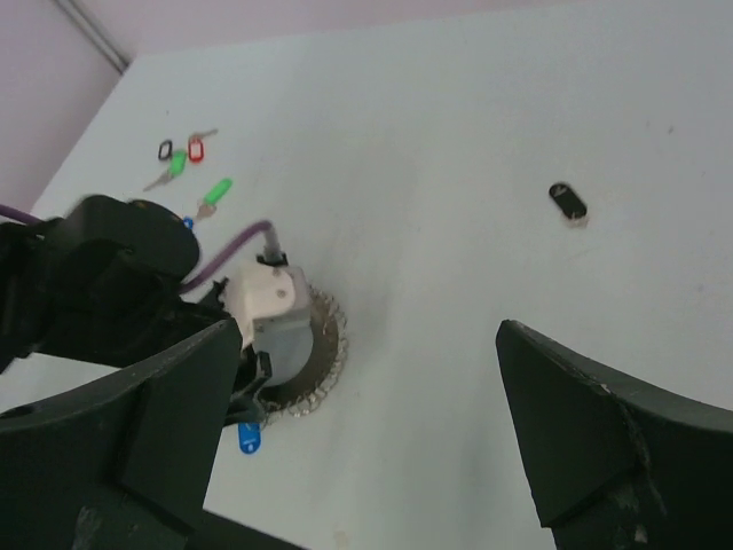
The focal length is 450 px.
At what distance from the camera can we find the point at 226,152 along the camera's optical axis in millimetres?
660

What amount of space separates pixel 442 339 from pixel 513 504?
0.149m

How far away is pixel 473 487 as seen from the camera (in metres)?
0.361

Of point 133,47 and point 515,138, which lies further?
point 133,47

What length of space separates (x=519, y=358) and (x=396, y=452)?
0.295m

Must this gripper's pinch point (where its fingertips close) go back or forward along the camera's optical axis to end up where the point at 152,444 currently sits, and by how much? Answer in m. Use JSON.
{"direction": "back", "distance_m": 0.058}

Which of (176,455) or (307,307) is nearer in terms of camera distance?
(176,455)

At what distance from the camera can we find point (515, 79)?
1.806 feet

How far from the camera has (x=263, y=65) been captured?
0.737m

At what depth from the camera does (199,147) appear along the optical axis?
68.2 centimetres

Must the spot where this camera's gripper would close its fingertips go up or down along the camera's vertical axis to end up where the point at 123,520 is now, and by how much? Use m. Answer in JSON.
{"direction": "down", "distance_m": 0.028}

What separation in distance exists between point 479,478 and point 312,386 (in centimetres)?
17.4

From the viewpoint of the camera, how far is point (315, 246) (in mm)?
524

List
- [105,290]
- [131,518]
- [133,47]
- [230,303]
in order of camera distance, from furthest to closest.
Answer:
[133,47]
[230,303]
[105,290]
[131,518]

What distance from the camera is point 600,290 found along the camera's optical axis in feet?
1.318

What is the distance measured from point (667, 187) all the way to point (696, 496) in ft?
1.491

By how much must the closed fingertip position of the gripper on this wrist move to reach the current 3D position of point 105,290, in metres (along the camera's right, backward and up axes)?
(-0.152, -0.107, 0.010)

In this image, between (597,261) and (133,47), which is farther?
(133,47)

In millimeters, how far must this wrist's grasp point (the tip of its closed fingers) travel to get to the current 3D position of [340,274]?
349

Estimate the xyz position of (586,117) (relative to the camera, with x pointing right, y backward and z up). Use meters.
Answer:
(0.239, -0.493, 0.178)

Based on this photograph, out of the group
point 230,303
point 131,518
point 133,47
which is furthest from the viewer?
point 133,47

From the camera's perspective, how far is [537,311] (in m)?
0.411

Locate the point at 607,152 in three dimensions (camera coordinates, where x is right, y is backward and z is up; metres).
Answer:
(0.246, -0.464, 0.130)

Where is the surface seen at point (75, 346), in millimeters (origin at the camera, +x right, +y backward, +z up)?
(-187, -279, -43)

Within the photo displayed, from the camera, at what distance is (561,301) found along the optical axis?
0.407 meters

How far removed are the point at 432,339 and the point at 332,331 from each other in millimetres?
104
